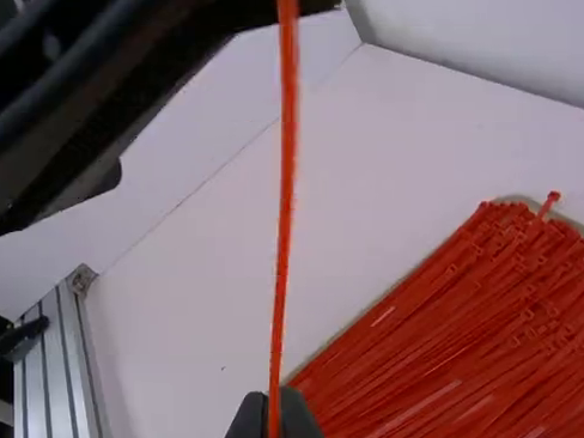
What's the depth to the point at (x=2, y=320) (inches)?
About 29.8 inches from the camera.

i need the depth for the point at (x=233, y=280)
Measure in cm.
The camera is 61.8 centimeters from the point at (x=233, y=280).

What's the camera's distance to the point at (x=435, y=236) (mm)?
The camera is 511 millimeters from the point at (x=435, y=236).

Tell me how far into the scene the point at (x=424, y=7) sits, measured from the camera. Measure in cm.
I'd estimate 67.6 centimeters.

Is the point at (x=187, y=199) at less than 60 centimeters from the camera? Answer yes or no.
no

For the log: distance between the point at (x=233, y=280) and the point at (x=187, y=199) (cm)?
Approximately 24.1 centimeters.

